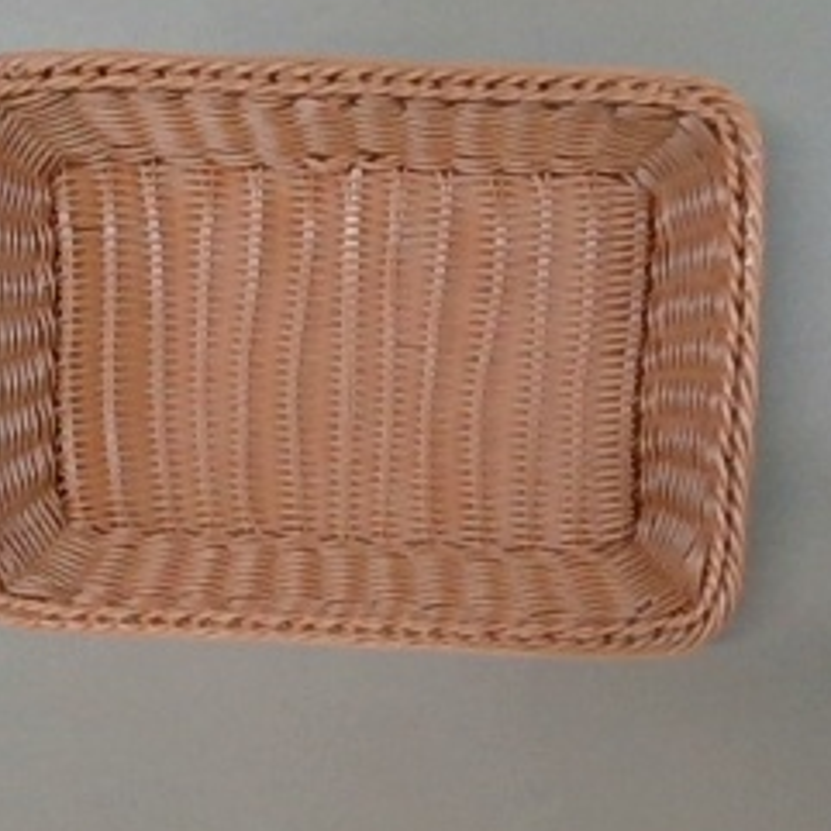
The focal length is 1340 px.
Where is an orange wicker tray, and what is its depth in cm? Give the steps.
Position in the image: (332, 349)
Opposite edges: (335, 640), (355, 64)
Apparent span = sqrt((355 - 335)**2 + (640 - 64)**2) = 576 px
Real span ~ 24.2 cm
Depth = focal length * real span / apparent span = 1340 * 24.2 / 576 = 56.3 cm
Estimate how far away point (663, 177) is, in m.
0.592
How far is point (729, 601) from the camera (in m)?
0.570
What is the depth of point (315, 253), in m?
0.614
